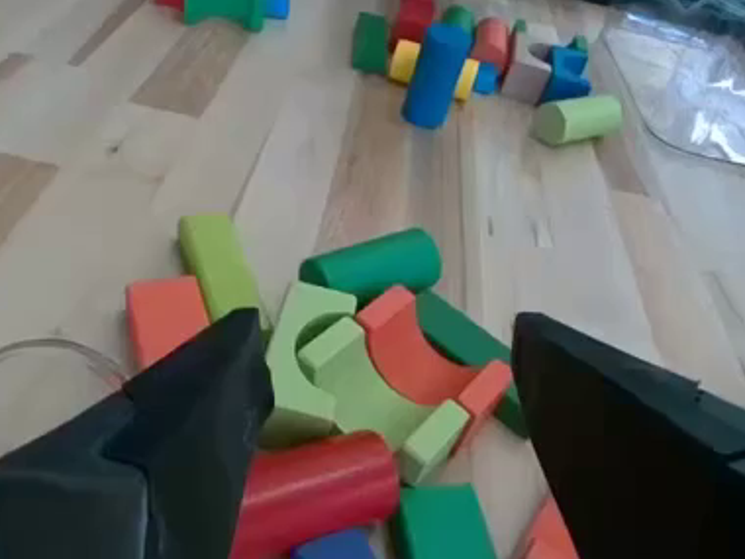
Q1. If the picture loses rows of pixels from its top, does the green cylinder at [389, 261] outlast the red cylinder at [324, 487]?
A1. no

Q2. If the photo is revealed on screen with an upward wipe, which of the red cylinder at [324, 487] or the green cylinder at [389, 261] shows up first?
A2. the red cylinder

